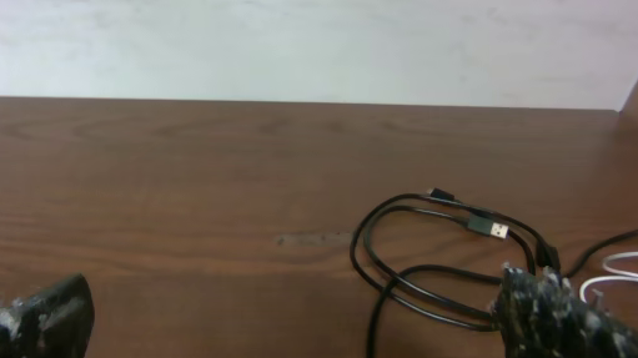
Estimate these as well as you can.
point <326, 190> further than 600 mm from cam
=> Nope.
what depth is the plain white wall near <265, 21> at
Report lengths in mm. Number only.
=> 546
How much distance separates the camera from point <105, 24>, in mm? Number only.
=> 525
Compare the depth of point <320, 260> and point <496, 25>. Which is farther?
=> point <496, 25>
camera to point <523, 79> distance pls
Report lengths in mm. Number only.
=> 629
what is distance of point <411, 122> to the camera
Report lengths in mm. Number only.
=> 582
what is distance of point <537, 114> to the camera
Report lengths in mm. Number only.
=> 644
